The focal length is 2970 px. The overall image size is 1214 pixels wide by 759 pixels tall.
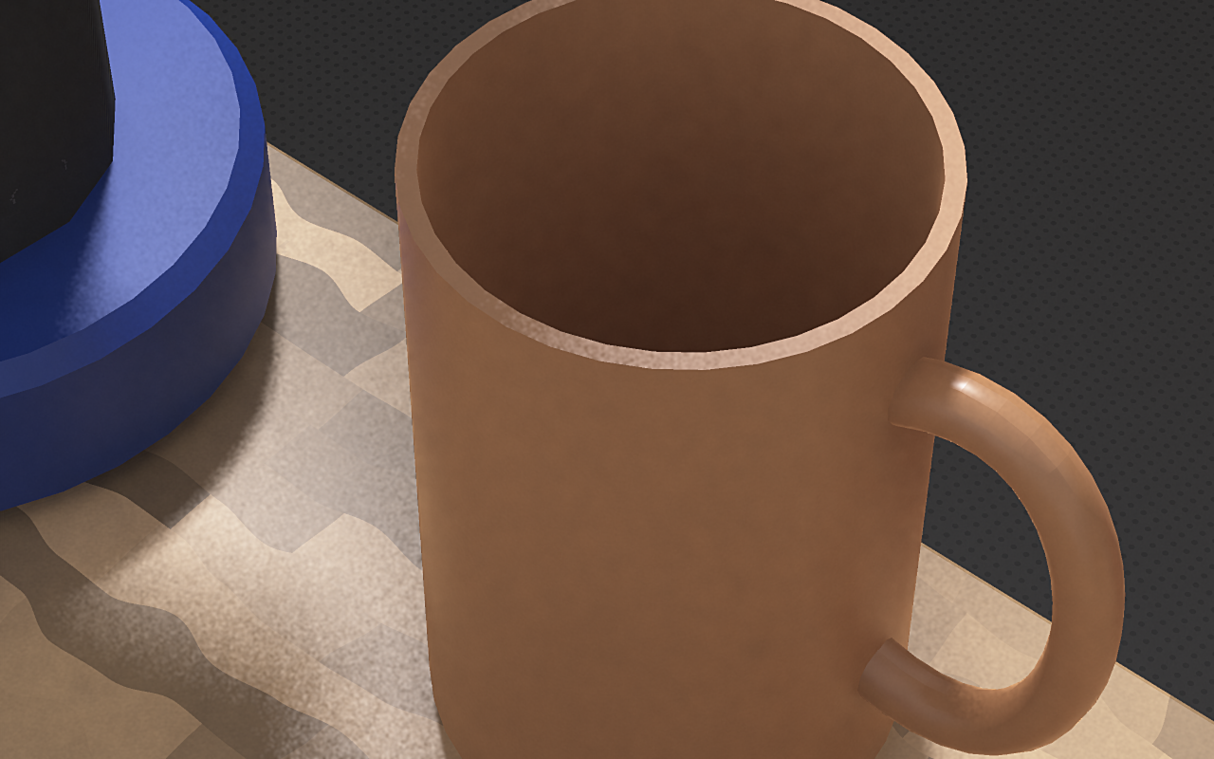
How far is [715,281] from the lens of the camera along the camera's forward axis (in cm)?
47.3

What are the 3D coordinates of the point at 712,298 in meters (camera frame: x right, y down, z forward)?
(0.017, -0.013, 0.476)

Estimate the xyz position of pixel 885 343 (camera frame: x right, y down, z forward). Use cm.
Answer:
(3.7, -0.5, 39.0)

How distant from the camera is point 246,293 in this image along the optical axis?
0.521m

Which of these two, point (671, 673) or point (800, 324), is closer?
point (671, 673)

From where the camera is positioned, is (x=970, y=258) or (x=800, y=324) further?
(x=970, y=258)

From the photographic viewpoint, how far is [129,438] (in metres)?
0.507

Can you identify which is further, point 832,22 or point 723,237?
point 723,237

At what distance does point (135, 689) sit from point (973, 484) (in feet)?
4.145

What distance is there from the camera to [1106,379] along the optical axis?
176.8 centimetres

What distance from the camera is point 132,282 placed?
0.496m

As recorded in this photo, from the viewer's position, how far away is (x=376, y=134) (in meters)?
1.909

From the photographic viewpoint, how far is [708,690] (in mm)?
430

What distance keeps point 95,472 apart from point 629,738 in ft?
0.391

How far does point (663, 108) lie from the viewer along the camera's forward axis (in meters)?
0.446

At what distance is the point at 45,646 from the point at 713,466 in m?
0.147
